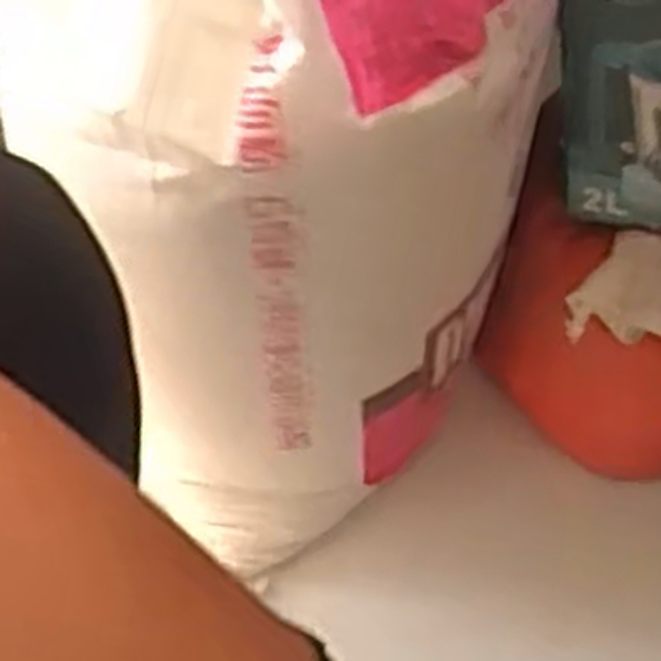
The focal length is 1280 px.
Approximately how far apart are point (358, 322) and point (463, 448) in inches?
8.60

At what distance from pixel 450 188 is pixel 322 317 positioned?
0.10 m

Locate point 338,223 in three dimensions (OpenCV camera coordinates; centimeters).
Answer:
(0.3, -4.8, 57.9)

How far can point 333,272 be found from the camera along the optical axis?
613 millimetres

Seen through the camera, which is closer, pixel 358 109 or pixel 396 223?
pixel 358 109

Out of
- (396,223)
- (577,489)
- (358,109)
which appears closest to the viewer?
(358,109)

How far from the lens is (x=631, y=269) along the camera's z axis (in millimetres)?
705

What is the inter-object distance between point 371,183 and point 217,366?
16.7 centimetres

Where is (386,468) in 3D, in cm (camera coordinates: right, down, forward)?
(3.6, 8.8, 82.3)

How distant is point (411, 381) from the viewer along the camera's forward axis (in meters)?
0.75

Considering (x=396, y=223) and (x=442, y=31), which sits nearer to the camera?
(x=442, y=31)

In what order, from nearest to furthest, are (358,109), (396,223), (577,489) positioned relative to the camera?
(358,109)
(396,223)
(577,489)

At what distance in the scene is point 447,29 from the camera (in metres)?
0.53

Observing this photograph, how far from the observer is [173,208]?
568 millimetres

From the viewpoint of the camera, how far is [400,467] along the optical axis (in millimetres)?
830

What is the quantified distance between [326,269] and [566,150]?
0.649 ft

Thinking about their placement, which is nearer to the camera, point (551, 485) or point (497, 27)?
point (497, 27)

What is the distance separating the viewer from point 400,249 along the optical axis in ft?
2.04

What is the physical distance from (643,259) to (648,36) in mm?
133

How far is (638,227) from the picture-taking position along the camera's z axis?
0.74 meters

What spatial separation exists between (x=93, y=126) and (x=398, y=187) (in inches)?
5.30

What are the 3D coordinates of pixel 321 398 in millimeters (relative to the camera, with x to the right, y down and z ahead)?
(-5, 37, 717)

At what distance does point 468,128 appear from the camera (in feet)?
1.88
